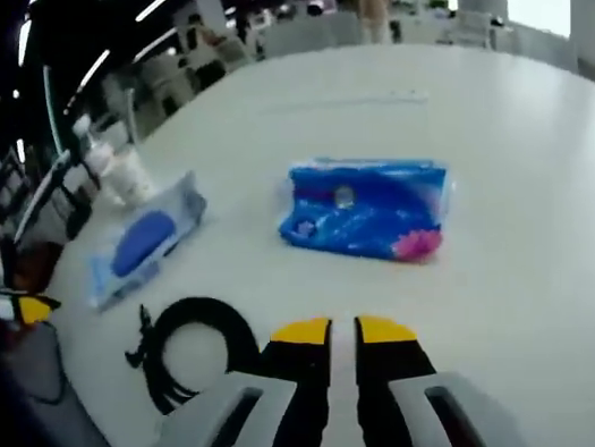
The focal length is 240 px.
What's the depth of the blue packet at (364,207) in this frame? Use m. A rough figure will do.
about 0.20 metres
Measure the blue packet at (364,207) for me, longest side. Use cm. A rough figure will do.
about 12 centimetres
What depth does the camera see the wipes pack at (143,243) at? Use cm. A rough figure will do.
about 21 centimetres
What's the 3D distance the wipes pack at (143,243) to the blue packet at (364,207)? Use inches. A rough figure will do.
about 10 inches
